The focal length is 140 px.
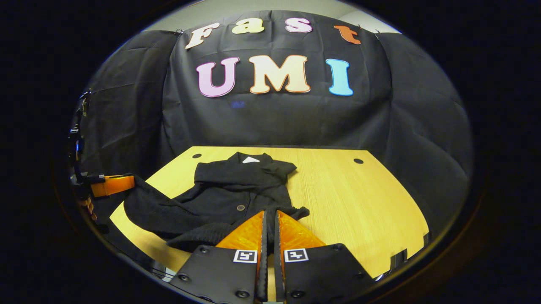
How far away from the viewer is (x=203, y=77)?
65.9 centimetres

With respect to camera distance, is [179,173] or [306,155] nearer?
[179,173]

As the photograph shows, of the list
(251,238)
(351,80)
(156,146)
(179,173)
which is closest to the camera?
(251,238)

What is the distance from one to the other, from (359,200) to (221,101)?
890 mm

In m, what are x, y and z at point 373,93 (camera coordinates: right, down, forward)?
(0.697, -0.535, 0.587)

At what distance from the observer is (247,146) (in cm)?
88.3

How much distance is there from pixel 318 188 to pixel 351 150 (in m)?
0.426

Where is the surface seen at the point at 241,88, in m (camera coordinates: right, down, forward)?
(-0.146, -0.509, 0.693)

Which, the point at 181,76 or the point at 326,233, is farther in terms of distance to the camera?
the point at 181,76

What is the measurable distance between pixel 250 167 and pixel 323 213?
0.282m

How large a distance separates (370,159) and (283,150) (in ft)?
1.514

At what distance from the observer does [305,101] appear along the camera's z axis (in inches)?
27.73

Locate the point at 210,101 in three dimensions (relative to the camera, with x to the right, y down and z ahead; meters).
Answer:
(-0.360, -0.456, 0.750)

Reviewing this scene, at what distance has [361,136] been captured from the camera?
0.777 metres

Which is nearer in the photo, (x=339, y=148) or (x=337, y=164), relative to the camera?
(x=337, y=164)

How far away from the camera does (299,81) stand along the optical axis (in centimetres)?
64.1

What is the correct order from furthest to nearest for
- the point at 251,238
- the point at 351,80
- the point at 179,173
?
the point at 351,80, the point at 179,173, the point at 251,238

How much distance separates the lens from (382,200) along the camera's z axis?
0.314m

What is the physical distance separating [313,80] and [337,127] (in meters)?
0.357

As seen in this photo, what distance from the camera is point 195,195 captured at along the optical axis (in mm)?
373

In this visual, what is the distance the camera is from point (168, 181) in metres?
0.450

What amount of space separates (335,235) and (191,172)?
0.560 m

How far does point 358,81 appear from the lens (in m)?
0.575
